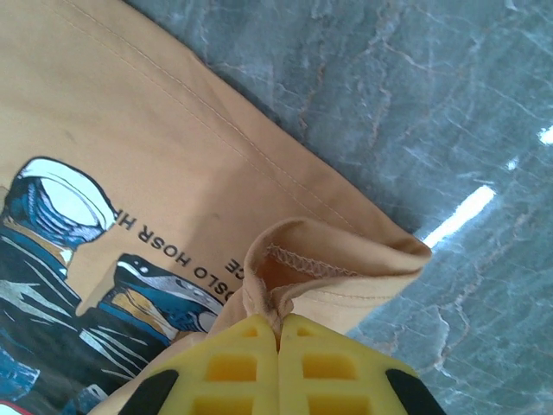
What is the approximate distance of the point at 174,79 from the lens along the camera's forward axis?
127mm

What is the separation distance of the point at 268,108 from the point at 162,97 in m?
0.042

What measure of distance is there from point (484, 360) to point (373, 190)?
103mm

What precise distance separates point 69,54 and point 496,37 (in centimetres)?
15.2

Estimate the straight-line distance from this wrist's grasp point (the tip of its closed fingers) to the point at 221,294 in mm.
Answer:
81

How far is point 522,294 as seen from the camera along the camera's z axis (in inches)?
5.50

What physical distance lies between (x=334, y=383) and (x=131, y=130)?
0.124 m

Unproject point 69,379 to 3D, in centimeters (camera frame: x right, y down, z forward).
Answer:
(-14.3, 11.9, 22.8)

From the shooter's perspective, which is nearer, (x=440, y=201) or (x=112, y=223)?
(x=440, y=201)

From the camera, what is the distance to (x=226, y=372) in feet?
0.236

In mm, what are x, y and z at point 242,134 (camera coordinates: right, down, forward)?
(-15, -27, 131)

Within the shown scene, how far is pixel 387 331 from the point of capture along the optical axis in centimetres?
16.2

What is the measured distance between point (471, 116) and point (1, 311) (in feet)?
0.898

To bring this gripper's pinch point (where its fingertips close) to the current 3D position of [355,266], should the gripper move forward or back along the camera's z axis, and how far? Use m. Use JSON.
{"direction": "forward", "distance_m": 0.041}

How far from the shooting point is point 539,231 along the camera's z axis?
127 mm

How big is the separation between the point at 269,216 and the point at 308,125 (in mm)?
42

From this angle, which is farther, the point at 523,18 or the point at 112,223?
the point at 112,223

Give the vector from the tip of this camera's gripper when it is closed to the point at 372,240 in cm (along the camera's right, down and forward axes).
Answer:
(3.7, -2.0, 4.4)

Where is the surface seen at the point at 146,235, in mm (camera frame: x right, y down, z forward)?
(-64, 15, 162)

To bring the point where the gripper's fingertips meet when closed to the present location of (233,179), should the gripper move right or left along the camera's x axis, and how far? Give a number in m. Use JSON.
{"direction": "left", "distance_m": 0.020}

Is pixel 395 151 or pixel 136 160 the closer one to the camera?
pixel 395 151

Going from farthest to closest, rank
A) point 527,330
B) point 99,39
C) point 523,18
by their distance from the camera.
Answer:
point 527,330 → point 99,39 → point 523,18

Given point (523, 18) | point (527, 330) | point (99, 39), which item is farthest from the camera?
point (527, 330)

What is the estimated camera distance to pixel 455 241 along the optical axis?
0.135m

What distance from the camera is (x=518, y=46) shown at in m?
0.103

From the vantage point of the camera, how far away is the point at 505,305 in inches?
5.66

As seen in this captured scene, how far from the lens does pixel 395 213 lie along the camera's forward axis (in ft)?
0.444
